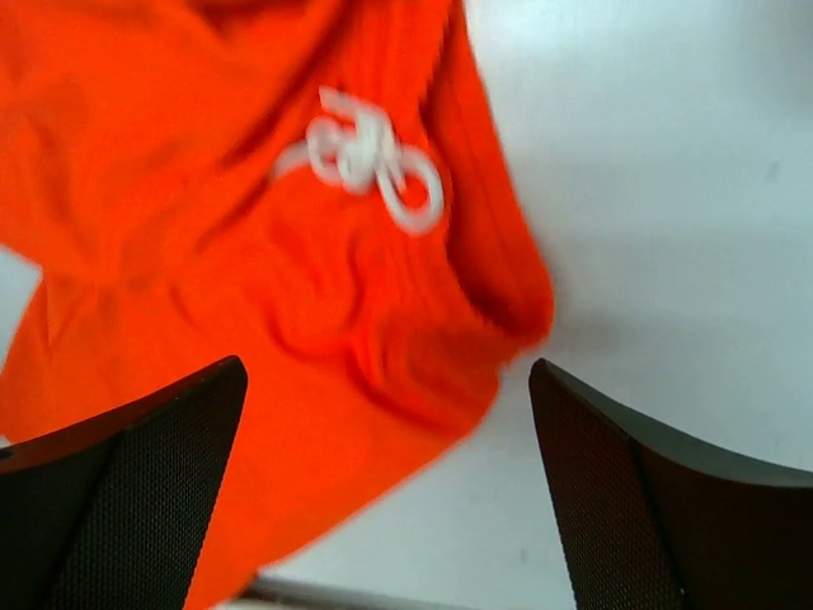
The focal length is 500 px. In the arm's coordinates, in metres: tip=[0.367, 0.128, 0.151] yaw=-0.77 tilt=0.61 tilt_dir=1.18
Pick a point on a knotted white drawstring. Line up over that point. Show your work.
Knotted white drawstring: at (365, 153)
Spot straight below the gripper: (453, 272)
Gap right in the image ≈ -0.049 m
Gap up in the image ≈ 0.059 m
Image right, in the arm's axes = (cos(yaw), sin(yaw)) = (cos(-0.77), sin(-0.77)) = (0.718, -0.696)
Image up, in the arm's axes = (-sin(yaw), cos(yaw)) = (0.696, 0.718)
Move = gap right × image right + gap up × image up = -0.049 × (0.718, -0.696) + 0.059 × (0.696, 0.718) = (0.006, 0.076) m
Target = tip + move = (0.367, 0.128) + (0.006, 0.076) = (0.373, 0.204) m
Length of the move = √(0.006² + 0.076²) = 0.076 m
Lined up already (within 0.02 m)? 0.076 ≥ 0.02, so no
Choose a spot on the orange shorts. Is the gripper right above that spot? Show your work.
Orange shorts: at (269, 183)
Spot straight below the gripper: (453, 272)
Gap right in the image ≈ -0.111 m
Gap up in the image ≈ 0.041 m
Image right, in the arm's axes = (cos(yaw), sin(yaw)) = (cos(-0.77), sin(-0.77)) = (0.718, -0.696)
Image up, in the arm's axes = (-sin(yaw), cos(yaw)) = (0.696, 0.718)
Move = gap right × image right + gap up × image up = -0.111 × (0.718, -0.696) + 0.041 × (0.696, 0.718) = (-0.051, 0.107) m
Target = tip + move = (0.367, 0.128) + (-0.051, 0.107) = (0.316, 0.235) m
Length of the move = √((-0.051)² + 0.107²) = 0.119 m
Lined up (within 0.02 m)? 0.119 ≥ 0.02, so no
